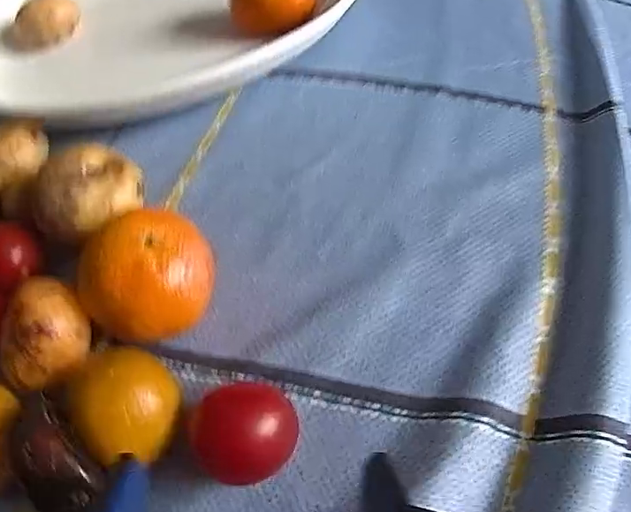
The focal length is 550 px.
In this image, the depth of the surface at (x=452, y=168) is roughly 9.1 inches.
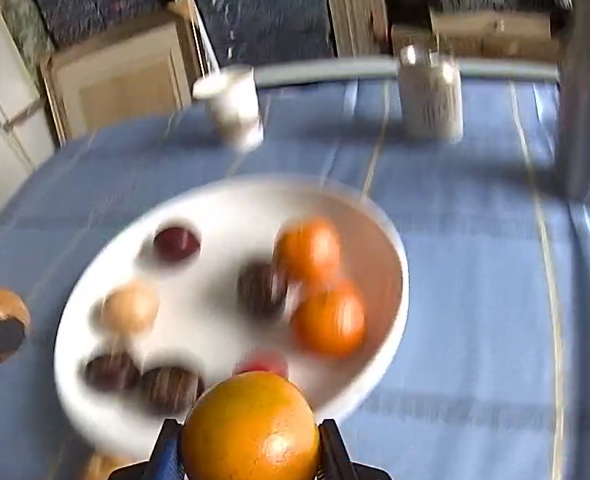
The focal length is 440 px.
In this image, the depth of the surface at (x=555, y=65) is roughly 41.5 inches.
